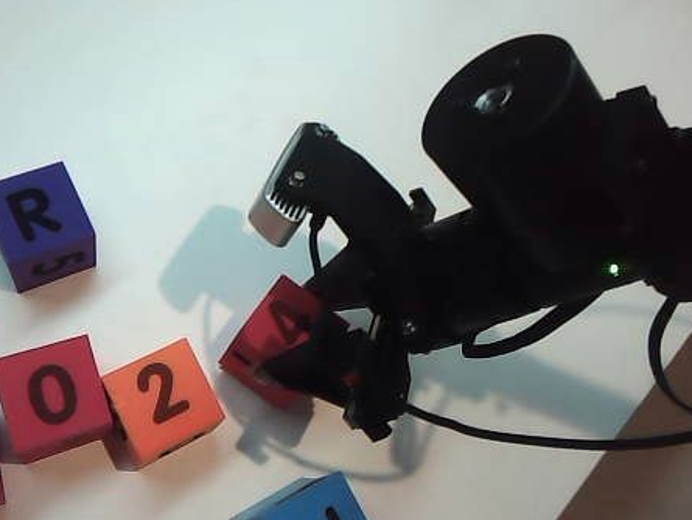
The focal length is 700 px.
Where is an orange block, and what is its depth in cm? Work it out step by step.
Pixel: (165, 404)
Edges: (115, 424), (207, 379)
Apparent span = sqrt((207 - 115)**2 + (424 - 379)**2) = 102 px
True span ~ 5.4 cm
Depth = focal length * true span / apparent span = 700 * 5.4 / 102 = 37.1 cm
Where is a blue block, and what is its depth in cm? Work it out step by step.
Pixel: (33, 209)
Edges: (22, 173), (59, 277)
Apparent span = sqrt((59 - 22)**2 + (277 - 173)**2) = 110 px
True span ~ 6.5 cm
Depth = focal length * true span / apparent span = 700 * 6.5 / 110 = 41.4 cm
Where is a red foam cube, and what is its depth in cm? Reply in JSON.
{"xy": [276, 329], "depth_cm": 39.9}
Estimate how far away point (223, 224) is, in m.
0.478
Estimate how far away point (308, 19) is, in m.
0.553
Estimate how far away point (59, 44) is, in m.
0.498
